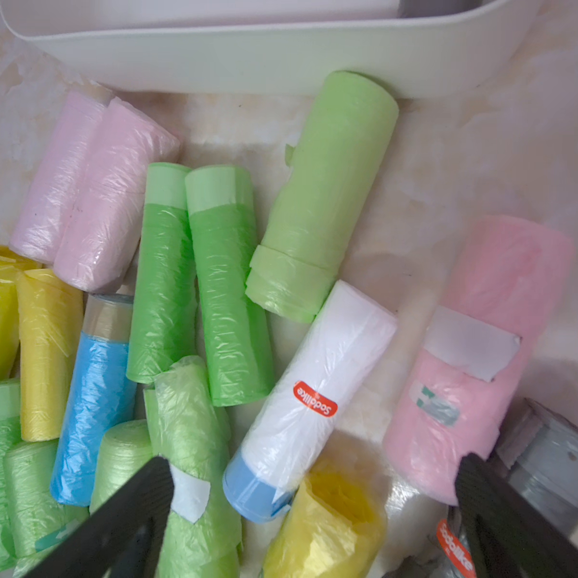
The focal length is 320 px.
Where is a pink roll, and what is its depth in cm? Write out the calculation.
Position in the image: (500, 299)
Opposite edges: (415, 486), (533, 223)
Span in the image = sqrt((533 - 415)^2 + (486 - 223)^2) = 288 px
Actual span: about 12.9 cm
Distance from the camera = focal length * actual span / span in the image = 320 * 12.9 / 288 = 14.3 cm
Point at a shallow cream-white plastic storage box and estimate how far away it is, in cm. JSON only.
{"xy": [429, 57], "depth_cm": 16.1}
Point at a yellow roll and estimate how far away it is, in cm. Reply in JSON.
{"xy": [47, 297], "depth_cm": 25.9}
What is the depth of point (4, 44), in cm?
35.4
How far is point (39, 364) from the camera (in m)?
0.255
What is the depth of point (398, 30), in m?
0.149
